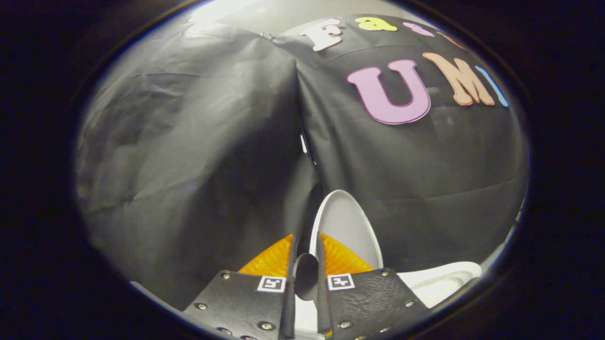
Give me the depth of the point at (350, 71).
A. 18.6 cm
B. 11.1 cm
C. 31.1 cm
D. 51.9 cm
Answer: D
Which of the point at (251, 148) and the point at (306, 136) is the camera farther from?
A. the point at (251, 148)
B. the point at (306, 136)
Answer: B
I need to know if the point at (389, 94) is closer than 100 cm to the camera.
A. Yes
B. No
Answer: A
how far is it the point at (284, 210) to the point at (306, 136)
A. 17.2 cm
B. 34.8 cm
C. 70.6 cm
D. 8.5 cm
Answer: B
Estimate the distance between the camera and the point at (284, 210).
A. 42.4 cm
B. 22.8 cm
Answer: A
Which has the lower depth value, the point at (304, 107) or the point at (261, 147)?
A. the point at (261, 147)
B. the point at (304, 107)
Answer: A
